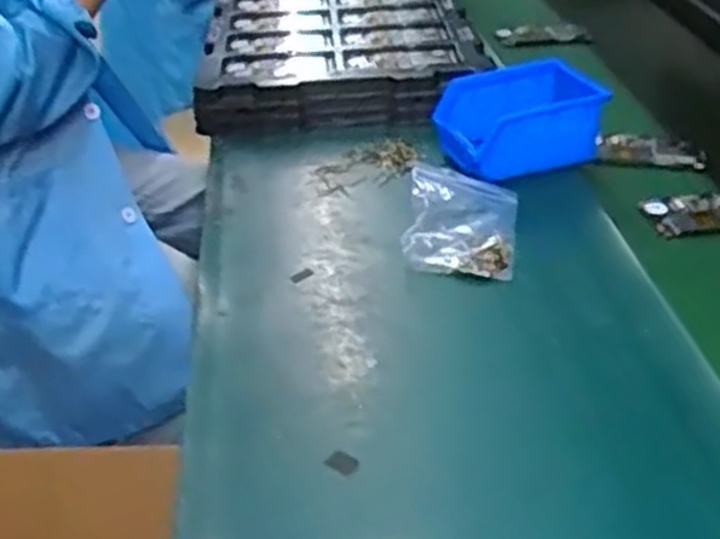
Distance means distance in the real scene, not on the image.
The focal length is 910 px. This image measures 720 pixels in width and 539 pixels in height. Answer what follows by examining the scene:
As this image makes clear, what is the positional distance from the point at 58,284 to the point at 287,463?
611mm

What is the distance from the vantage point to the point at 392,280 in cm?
73.5

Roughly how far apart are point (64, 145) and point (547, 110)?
0.565 meters

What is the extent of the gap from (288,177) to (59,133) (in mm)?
321

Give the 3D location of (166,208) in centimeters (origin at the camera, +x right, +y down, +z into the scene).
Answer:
(-28.9, -9.1, 135.5)

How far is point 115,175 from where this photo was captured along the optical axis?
3.711 ft

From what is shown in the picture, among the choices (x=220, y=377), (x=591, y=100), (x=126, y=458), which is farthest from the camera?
(x=126, y=458)

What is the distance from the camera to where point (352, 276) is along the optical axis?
2.458ft

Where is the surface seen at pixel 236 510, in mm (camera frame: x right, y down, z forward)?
(-72, 142, 533)

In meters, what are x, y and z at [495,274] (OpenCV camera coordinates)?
(0.109, 0.004, 0.736)

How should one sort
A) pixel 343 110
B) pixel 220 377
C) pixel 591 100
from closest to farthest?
pixel 220 377, pixel 591 100, pixel 343 110

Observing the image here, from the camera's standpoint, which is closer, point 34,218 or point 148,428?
point 34,218

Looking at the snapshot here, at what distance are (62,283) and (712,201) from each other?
28.43 inches

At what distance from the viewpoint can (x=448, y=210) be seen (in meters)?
0.794

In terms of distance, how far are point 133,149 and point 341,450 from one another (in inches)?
34.04

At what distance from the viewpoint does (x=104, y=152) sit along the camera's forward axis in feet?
3.690

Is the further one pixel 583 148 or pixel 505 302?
pixel 583 148

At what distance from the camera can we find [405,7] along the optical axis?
4.033ft

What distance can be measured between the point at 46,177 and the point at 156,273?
7.11 inches

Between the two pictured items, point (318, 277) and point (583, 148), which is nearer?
point (318, 277)

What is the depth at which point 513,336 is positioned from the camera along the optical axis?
0.662 metres

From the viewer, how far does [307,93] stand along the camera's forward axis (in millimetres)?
986

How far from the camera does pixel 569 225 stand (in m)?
0.805
